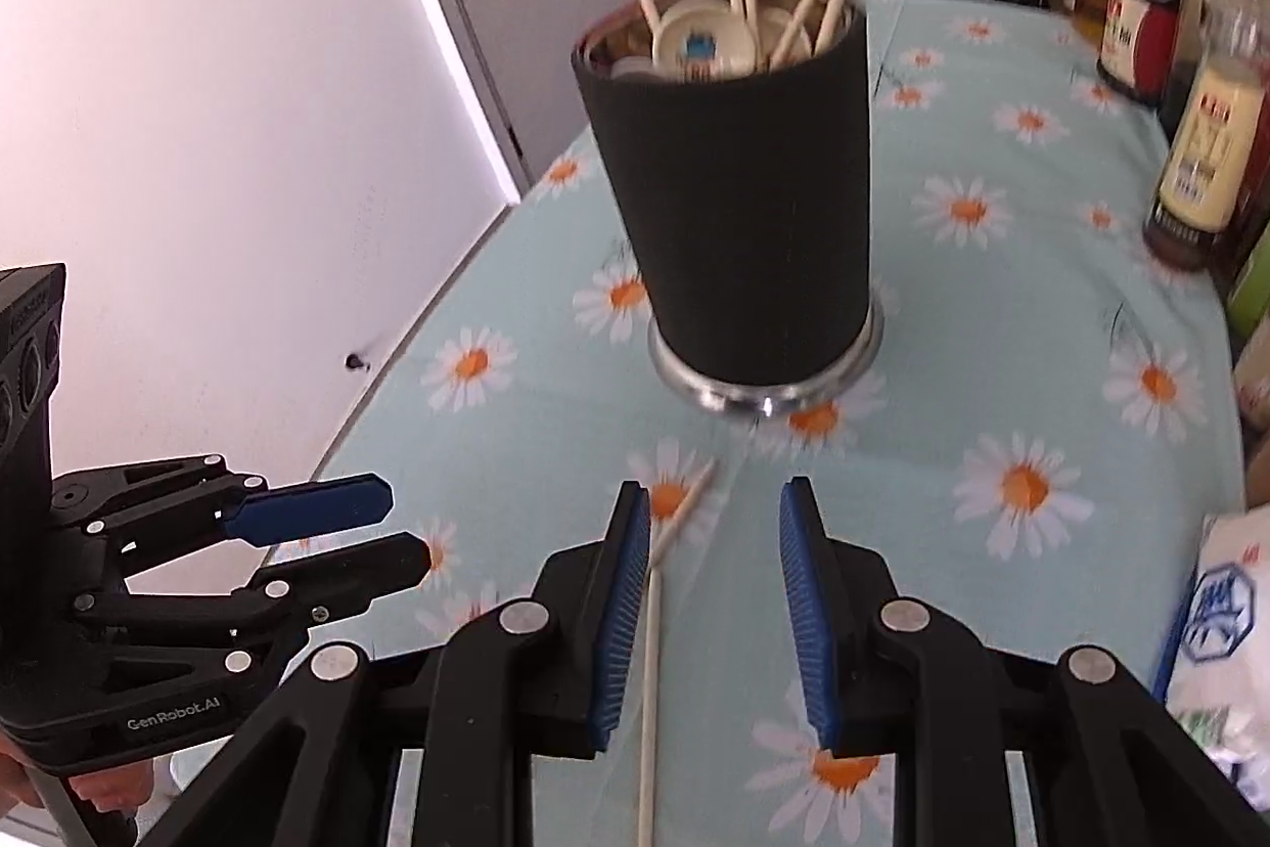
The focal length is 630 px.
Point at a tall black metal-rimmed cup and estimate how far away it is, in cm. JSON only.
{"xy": [742, 181], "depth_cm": 20.0}
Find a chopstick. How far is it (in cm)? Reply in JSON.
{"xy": [805, 1], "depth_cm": 21.1}
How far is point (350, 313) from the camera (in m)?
1.45
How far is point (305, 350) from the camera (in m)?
1.33
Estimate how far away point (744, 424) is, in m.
0.29
